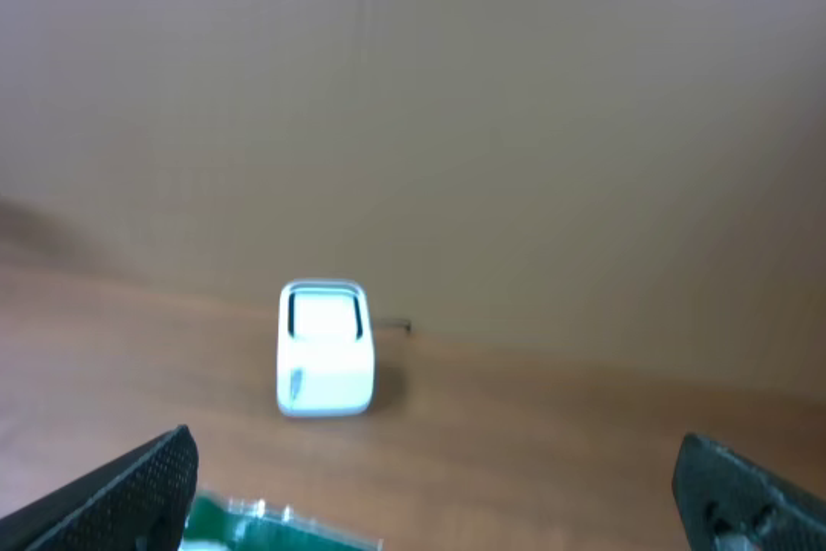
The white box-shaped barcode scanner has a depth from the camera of 46 centimetres.
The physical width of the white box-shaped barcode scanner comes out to 9 centimetres.
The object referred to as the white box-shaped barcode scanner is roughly 14 centimetres long.
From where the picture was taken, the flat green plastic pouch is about 33 centimetres away.
